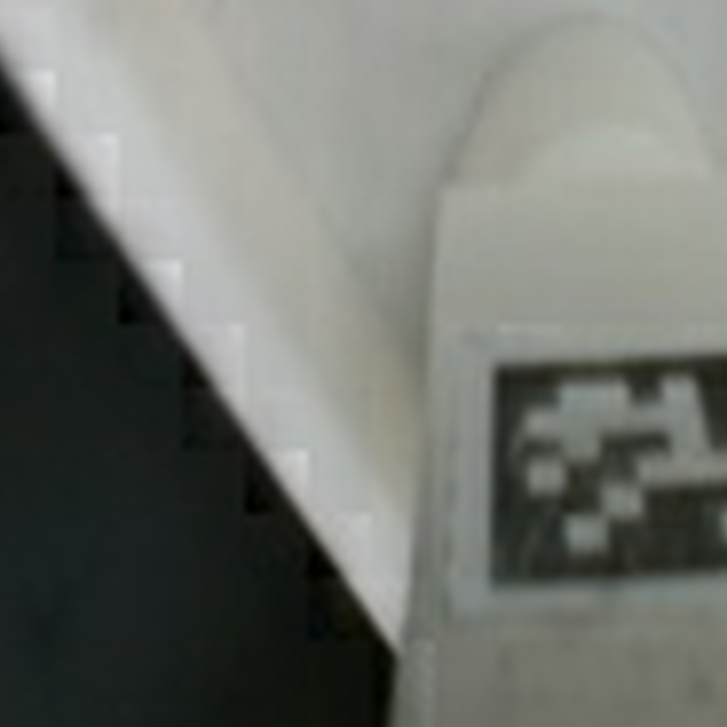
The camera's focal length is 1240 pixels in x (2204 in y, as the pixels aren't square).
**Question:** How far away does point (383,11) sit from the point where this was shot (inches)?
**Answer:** 5.6 in.

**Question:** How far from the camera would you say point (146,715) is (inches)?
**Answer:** 6.5 in.

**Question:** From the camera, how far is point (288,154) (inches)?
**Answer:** 5.8 in.

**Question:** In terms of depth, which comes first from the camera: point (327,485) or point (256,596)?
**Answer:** Point (327,485).

